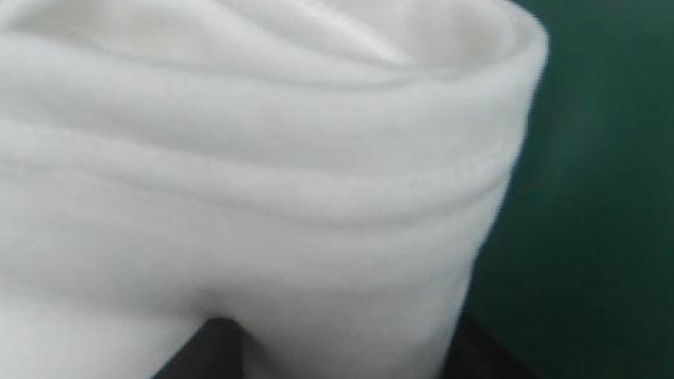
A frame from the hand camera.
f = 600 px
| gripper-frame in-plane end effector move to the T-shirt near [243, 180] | 0.016 meters left and 0.039 meters up. |
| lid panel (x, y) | Not in this picture. |
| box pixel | Box not visible. |
